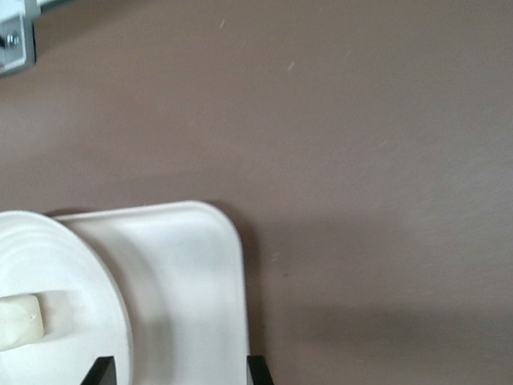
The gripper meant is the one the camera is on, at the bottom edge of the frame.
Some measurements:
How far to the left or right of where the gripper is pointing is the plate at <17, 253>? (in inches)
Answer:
5.5 to the left
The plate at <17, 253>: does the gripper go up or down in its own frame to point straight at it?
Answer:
up
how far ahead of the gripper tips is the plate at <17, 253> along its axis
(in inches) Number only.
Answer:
5.9
